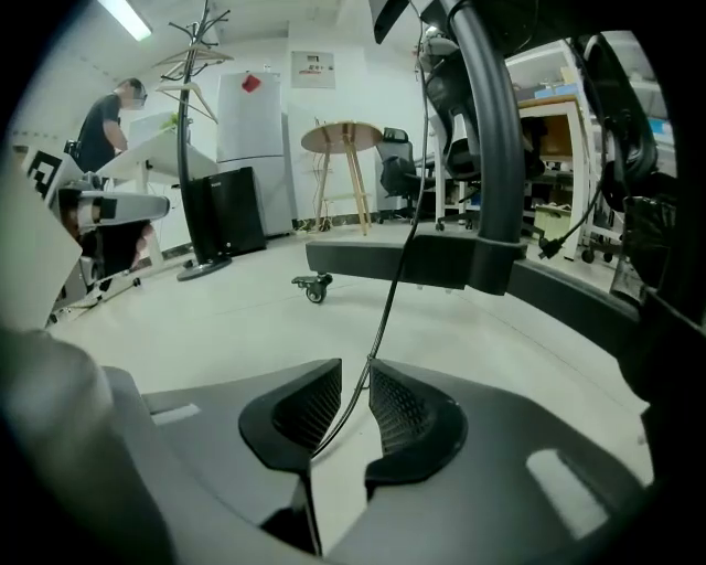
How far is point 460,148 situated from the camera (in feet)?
2.08

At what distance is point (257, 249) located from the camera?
918 millimetres

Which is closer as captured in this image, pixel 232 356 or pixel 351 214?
pixel 232 356

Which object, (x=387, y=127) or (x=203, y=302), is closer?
(x=203, y=302)

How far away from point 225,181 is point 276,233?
61.8 cm

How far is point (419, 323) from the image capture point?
24.1 cm

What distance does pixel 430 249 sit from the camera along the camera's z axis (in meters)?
0.18

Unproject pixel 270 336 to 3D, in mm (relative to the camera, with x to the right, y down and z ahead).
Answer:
(-131, 86, 236)

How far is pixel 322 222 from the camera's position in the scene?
1.52m

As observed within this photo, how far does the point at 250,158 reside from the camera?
3.190 feet

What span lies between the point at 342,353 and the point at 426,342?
11.2cm

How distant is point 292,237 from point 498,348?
136.9 cm

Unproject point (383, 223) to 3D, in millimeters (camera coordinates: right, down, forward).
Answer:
(310, -622, 1735)

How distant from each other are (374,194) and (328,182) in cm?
56.7

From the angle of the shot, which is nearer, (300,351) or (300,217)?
(300,351)

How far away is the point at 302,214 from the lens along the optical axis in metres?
1.60

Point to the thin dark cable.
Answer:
[386, 310]

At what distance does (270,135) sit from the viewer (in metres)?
0.97
